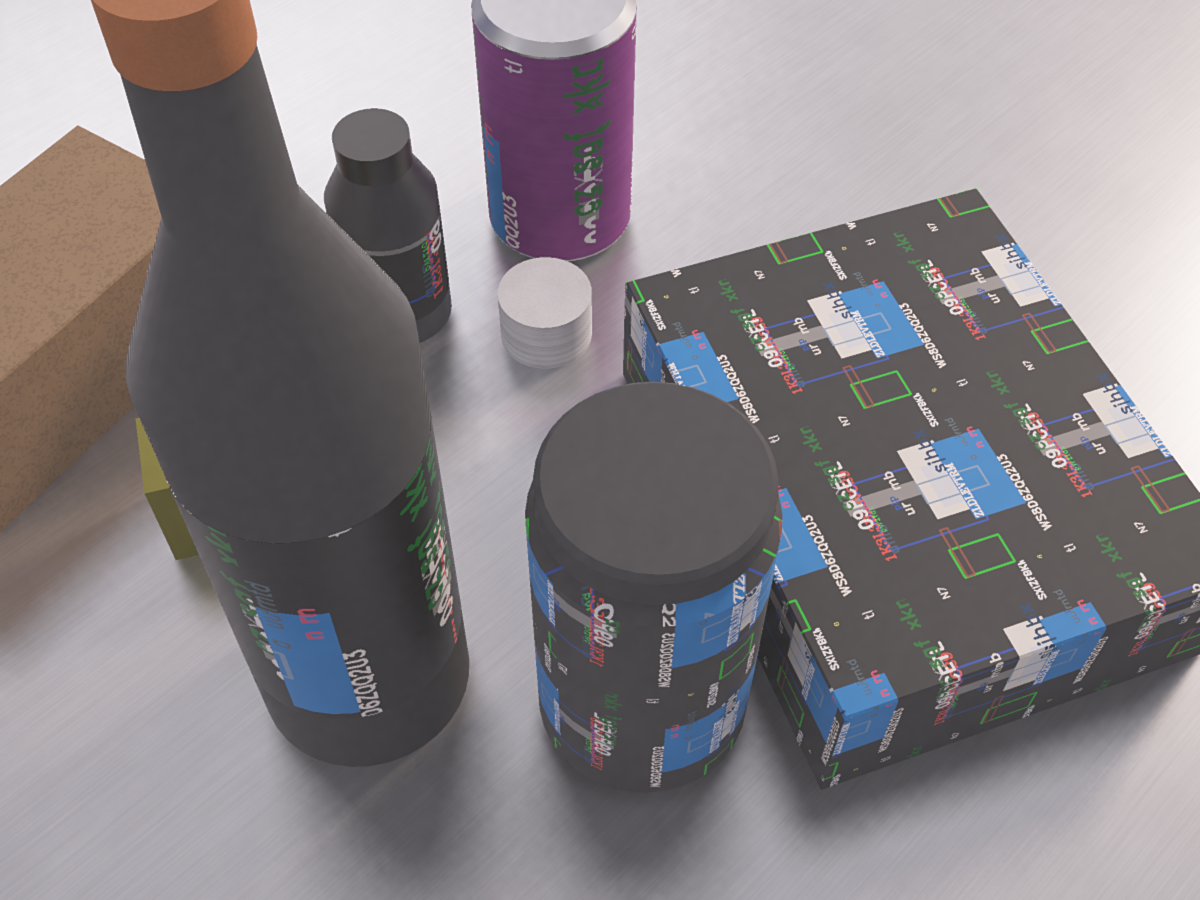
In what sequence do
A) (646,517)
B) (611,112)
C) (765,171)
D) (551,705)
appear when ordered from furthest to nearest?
1. (765,171)
2. (611,112)
3. (551,705)
4. (646,517)

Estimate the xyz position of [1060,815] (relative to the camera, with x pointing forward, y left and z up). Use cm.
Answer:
(48.9, -16.0, -12.7)

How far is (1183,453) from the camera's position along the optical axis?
22.80 inches

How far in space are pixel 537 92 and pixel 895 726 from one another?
278 mm

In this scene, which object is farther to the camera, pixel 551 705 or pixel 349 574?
pixel 551 705

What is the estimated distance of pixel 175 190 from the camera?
30.5 centimetres

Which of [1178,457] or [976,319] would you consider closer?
[976,319]

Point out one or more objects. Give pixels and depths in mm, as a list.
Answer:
- bottle [391, 210]: 551 mm

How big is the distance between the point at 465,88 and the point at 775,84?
0.514 ft

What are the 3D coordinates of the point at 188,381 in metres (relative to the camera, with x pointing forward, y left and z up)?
(0.339, 0.099, 0.016)

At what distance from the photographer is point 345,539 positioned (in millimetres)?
382

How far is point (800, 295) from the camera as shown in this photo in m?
0.550

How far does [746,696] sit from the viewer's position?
47.5cm

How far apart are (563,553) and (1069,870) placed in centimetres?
22.4

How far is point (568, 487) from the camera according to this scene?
1.290 feet

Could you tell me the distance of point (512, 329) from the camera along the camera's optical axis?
59.1 centimetres

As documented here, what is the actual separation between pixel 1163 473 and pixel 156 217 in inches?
15.63

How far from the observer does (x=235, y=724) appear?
50.8cm
